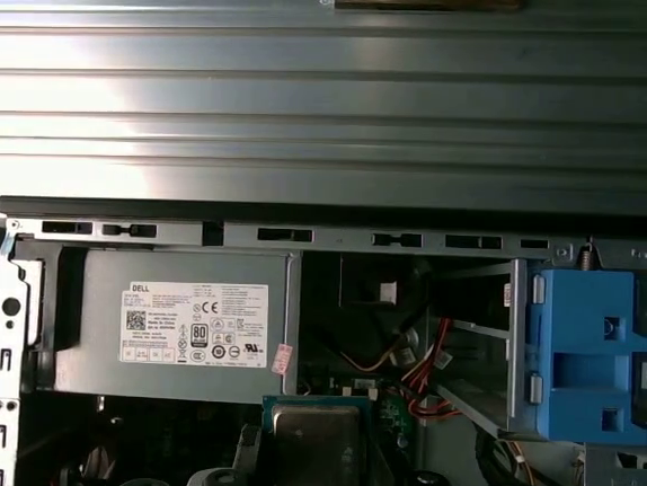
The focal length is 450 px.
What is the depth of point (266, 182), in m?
0.393
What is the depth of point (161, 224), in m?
0.225
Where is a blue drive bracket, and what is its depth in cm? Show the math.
Location: (585, 350)
Endpoints: (586, 271), (586, 442)
Span in the image = 442 - 271 = 171 px
Physical span ≈ 8.1 cm
Depth = focal length * physical span / span in the image = 450 * 8.1 / 171 = 21.3 cm
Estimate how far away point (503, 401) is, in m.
0.281
